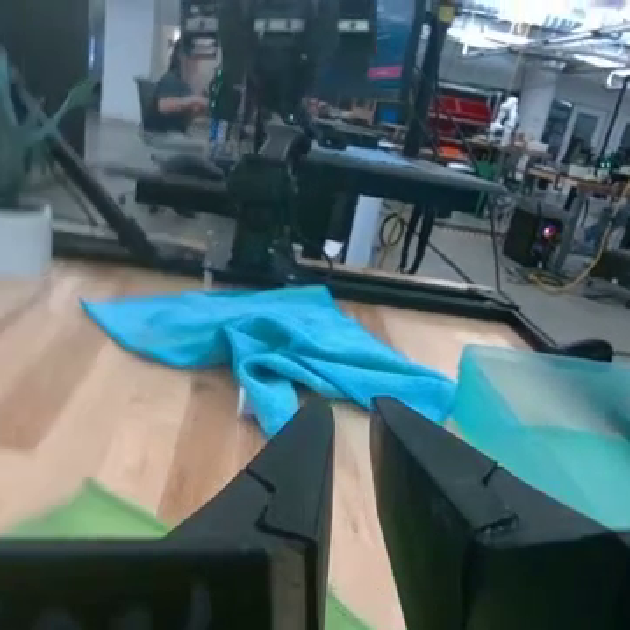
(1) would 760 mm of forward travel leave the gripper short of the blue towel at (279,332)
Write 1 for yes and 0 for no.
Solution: 0
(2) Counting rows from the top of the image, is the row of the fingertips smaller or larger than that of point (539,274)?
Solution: The row number is larger for the fingertips.
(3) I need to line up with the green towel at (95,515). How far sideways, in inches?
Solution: 4.8 in to the left, more or less.
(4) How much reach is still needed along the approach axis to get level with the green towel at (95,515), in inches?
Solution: Approximately 6.5 in.
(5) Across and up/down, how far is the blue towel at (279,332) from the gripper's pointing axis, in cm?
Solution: The gripper should go 2.4 cm to the left and 13.9 cm down.
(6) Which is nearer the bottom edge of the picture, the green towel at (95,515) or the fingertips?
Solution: The green towel at (95,515) is nearer the bottom of the picture than the fingertips.
